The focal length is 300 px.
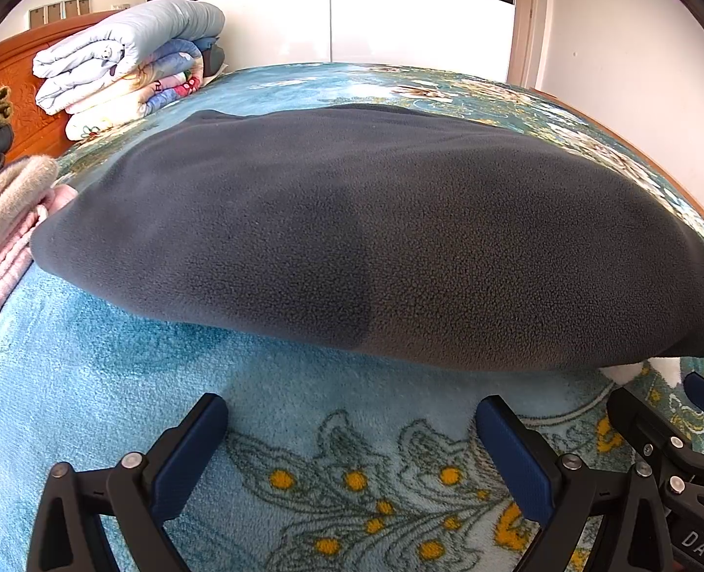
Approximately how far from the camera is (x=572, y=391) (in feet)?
0.33

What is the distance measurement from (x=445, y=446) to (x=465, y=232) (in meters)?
0.07

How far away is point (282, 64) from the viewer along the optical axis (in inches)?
42.49

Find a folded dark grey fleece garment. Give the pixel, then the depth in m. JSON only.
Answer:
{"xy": [368, 229], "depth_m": 0.100}

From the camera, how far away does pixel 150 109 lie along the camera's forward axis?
663 mm

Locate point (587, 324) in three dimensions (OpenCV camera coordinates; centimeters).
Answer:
(8.5, 1.2, 8.4)

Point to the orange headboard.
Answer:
[6, 77]

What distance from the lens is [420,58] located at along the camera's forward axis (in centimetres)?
126.3

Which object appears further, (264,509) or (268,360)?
(268,360)

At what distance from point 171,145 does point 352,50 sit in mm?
1603

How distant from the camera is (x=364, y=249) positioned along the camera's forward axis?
0.320 ft

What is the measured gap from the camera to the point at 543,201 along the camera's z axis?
0.318 ft

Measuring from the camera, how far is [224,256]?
101 mm

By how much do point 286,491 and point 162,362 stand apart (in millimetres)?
78

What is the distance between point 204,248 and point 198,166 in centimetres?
6.8

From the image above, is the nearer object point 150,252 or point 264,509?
point 264,509

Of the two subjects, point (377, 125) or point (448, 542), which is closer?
point (448, 542)

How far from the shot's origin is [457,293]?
9.1 cm

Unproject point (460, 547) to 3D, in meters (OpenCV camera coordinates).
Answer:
(0.036, 0.083, 0.064)
